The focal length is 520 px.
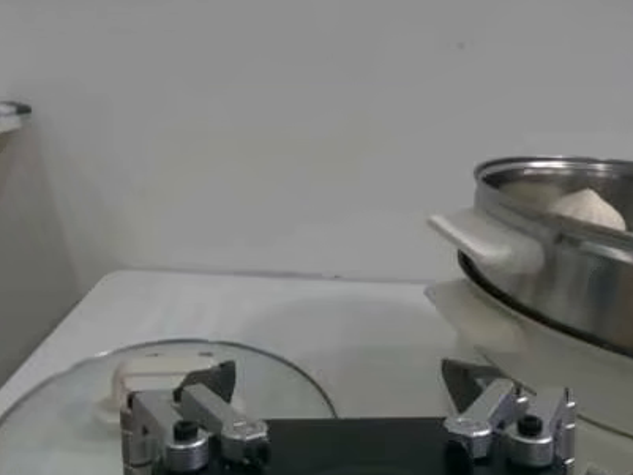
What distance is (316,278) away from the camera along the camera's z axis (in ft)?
2.44

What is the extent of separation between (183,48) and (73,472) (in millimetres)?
484

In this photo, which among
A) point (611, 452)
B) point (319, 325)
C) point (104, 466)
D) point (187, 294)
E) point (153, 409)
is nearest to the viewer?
point (153, 409)

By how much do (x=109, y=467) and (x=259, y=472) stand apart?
0.30 metres

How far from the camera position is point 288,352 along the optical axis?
1.839ft

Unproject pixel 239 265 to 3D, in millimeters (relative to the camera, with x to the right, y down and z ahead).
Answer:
(-111, 41, 743)

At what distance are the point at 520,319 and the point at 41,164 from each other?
626 millimetres

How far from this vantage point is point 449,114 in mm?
671

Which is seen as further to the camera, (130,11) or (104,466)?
(130,11)

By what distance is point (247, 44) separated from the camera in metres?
0.64

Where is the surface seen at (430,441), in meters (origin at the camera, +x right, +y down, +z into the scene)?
(0.035, 0.064, 0.160)

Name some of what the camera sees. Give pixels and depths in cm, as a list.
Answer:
- cover [41,433]: 41.6 cm

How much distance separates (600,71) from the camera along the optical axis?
0.65m

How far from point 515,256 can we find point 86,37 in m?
0.57

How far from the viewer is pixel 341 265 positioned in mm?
745

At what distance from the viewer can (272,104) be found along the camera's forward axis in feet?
2.18

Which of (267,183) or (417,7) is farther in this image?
(267,183)

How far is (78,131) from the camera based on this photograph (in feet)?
2.21
